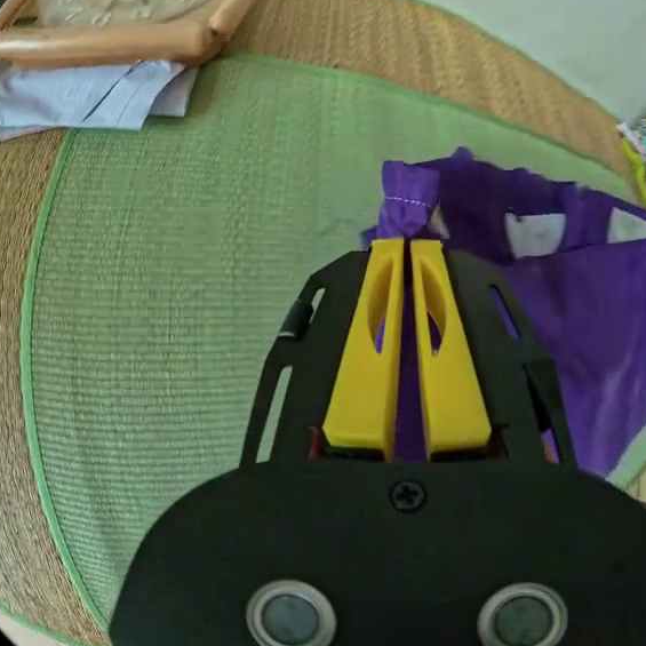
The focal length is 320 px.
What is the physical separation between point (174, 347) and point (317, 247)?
0.564 ft

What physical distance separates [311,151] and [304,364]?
0.33 metres

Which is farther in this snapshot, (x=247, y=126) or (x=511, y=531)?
(x=247, y=126)

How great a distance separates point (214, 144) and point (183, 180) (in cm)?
5.3

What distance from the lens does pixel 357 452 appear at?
0.232ft

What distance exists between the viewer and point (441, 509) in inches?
1.97

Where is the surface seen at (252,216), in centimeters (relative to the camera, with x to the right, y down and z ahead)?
(-7.6, -10.4, 32.0)

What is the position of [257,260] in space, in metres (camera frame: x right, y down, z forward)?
(-0.066, -0.060, 0.320)

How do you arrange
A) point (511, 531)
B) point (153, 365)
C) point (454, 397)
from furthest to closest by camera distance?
1. point (153, 365)
2. point (454, 397)
3. point (511, 531)

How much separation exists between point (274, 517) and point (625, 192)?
3.359ft

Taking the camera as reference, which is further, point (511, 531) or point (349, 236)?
point (349, 236)

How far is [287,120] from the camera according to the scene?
0.34m

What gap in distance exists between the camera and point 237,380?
306mm

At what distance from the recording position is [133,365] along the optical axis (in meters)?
0.29

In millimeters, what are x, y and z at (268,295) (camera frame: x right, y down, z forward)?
(-54, -25, 319)

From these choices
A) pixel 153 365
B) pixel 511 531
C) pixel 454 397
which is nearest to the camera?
pixel 511 531

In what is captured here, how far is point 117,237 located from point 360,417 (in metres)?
0.32

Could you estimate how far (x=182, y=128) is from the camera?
0.31 m

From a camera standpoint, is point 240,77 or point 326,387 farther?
point 240,77

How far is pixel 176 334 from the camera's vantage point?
298 mm

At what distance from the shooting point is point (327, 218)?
0.34 m

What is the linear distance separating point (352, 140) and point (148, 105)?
244mm

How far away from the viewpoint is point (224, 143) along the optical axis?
0.32 metres
